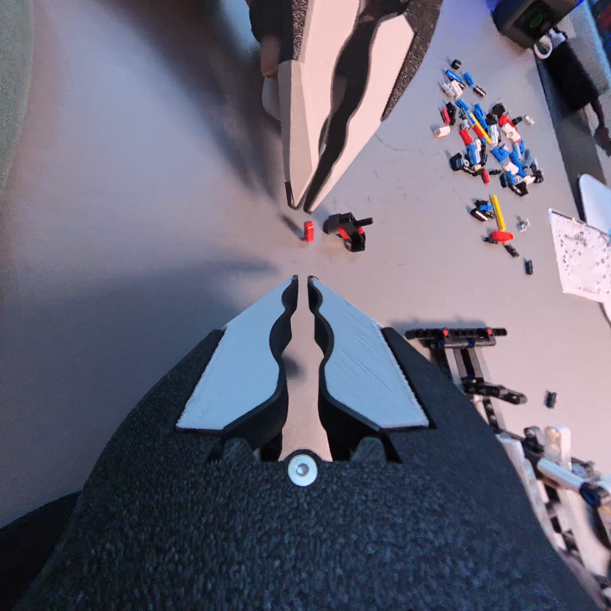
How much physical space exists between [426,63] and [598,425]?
0.42 metres

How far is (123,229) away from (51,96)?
8.2cm

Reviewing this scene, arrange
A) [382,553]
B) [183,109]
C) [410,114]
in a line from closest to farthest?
[382,553] → [183,109] → [410,114]

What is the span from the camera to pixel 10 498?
0.10m

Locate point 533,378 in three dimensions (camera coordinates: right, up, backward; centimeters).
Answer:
(21.0, -6.7, -23.6)

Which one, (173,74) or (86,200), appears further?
(173,74)

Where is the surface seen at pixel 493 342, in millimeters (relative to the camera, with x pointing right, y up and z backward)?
(149, -30, -203)

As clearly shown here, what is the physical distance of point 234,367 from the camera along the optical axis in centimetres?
8.0

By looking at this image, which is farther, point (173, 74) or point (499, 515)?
point (173, 74)

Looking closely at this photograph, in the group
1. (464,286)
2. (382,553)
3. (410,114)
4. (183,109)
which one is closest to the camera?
(382,553)

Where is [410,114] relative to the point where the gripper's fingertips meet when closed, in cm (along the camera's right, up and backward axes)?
(10.3, 17.3, -9.9)

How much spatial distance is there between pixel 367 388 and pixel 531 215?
352 millimetres

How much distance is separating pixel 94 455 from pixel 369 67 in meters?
0.23

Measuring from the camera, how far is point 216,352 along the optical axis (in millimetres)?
86

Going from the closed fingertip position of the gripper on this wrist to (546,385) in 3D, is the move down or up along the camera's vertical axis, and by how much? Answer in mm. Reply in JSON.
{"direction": "down", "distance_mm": 89}

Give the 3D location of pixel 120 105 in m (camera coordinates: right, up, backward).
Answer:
(-0.110, 0.118, -0.152)

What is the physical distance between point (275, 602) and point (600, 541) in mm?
355

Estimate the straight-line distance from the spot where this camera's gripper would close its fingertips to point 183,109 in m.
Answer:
0.14

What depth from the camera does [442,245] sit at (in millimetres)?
230

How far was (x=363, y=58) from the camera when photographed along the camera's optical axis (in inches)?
5.13

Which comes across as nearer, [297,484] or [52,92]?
[297,484]

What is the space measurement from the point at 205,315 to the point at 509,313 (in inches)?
10.59

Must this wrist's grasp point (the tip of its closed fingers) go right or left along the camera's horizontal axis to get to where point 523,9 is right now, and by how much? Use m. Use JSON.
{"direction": "right", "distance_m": 0.289}

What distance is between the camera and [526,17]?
1.139 feet

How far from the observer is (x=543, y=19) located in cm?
35.0

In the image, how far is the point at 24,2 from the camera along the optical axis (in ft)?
0.46

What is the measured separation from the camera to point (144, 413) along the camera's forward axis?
0.07 metres
